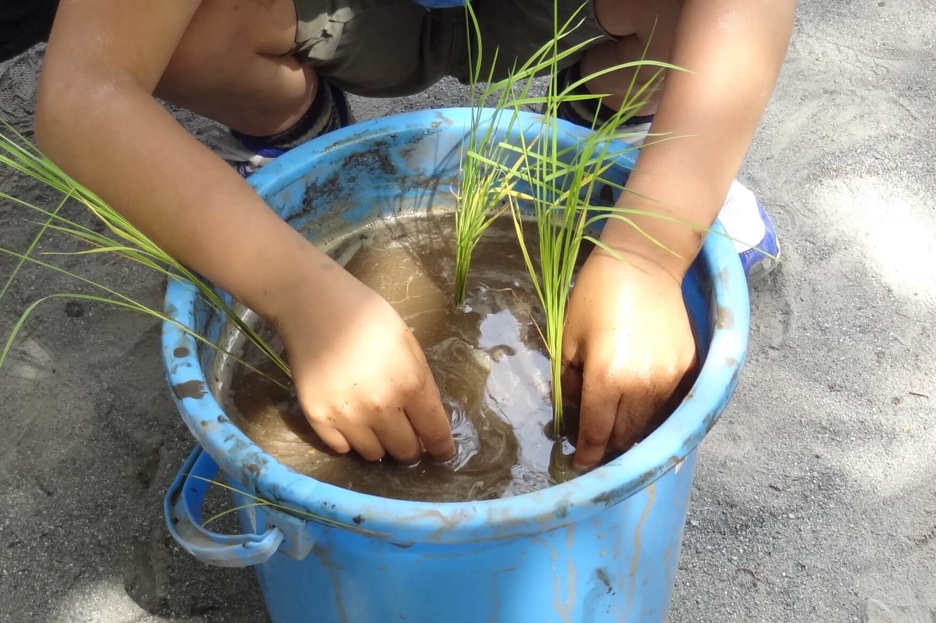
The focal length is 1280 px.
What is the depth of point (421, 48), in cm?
99.6
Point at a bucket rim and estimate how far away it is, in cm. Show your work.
Pixel: (457, 514)
Edge pixels: (166, 379), (723, 402)
Span in pixels = √((723 − 166)² + (402 − 379)²) = 557 px
Real span ≈ 28.8 cm
Depth = focal length × real span ÷ span in pixels = 1280 × 28.8 ÷ 557 = 66.2 cm
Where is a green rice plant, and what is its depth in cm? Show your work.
Pixel: (569, 203)
Edge pixels: (554, 8), (554, 428)
Span in pixels = 428 − 8 = 420 px
Real span ≈ 25.1 cm
Depth = focal length × real span ÷ span in pixels = 1280 × 25.1 ÷ 420 = 76.5 cm
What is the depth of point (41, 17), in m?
1.02
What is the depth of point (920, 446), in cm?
95.4
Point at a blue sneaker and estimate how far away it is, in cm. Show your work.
Pixel: (750, 232)
Edge pixels: (732, 182), (765, 276)
Span in pixels = √((765 − 732)² + (276 − 182)²) = 100 px
Real span ≈ 8.0 cm
Depth = focal length × real span ÷ span in pixels = 1280 × 8.0 ÷ 100 = 102.4 cm
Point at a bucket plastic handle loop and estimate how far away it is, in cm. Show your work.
Pixel: (192, 520)
Edge pixels: (174, 480), (250, 565)
Span in pixels = √((250 − 174)² + (565 − 480)²) = 114 px
Real span ≈ 6.3 cm
Depth = focal length × real span ÷ span in pixels = 1280 × 6.3 ÷ 114 = 70.7 cm
